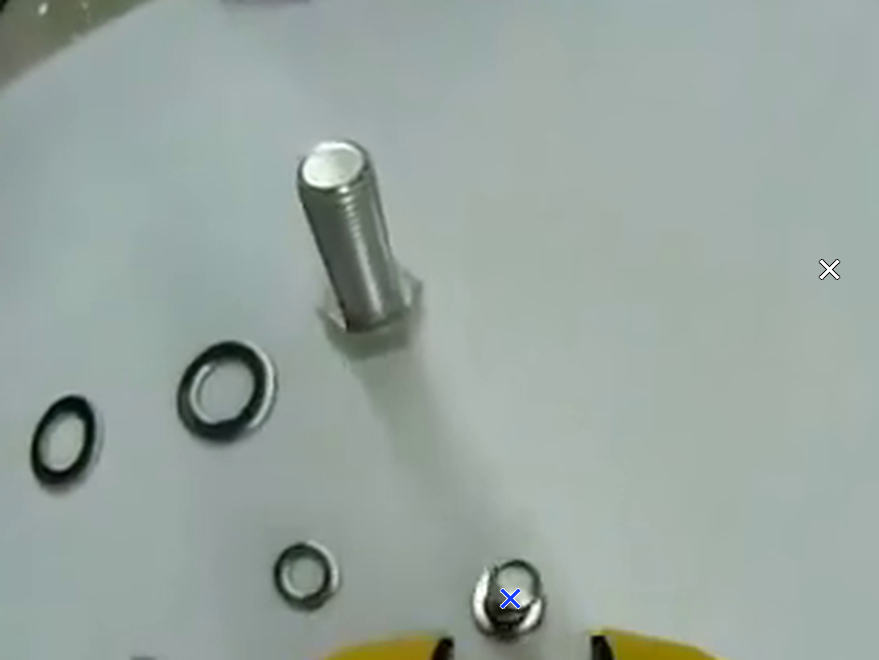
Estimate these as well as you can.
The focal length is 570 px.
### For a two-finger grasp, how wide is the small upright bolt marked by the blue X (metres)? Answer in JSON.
{"result_m": 0.019}

